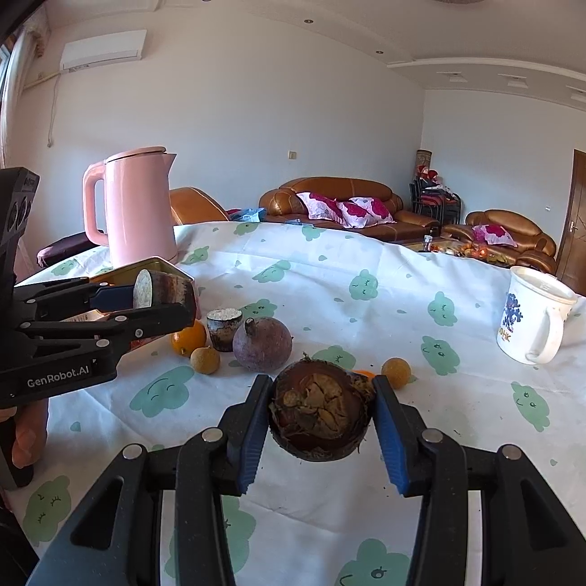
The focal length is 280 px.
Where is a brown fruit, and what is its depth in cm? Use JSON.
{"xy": [395, 369], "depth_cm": 22.4}
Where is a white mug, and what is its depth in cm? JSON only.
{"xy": [537, 306], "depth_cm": 23.1}
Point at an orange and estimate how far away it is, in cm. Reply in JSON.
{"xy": [192, 338], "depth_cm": 23.7}
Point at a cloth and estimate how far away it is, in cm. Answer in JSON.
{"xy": [360, 302], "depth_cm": 37.0}
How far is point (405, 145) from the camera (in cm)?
366.9
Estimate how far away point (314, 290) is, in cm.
38.8
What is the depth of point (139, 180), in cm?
35.0
